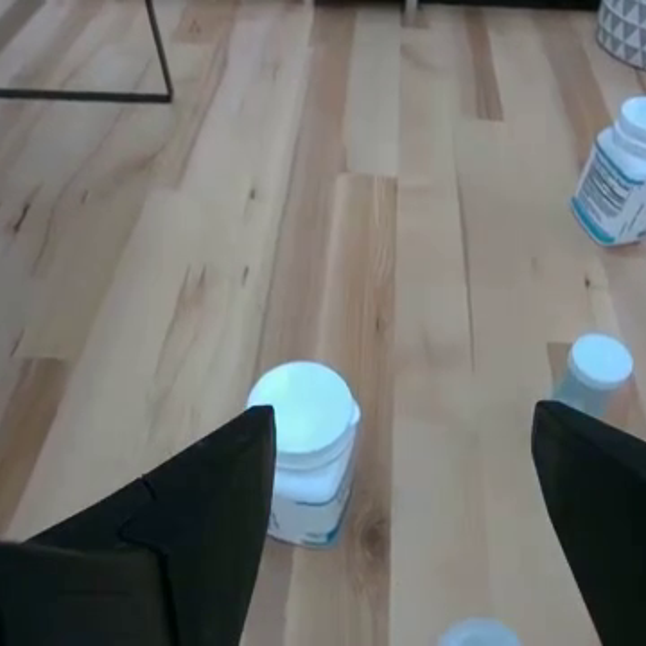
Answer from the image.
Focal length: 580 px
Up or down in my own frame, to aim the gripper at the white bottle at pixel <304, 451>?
down
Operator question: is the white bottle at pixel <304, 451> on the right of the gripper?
no
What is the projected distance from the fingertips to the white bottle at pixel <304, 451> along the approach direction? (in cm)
7.9 cm
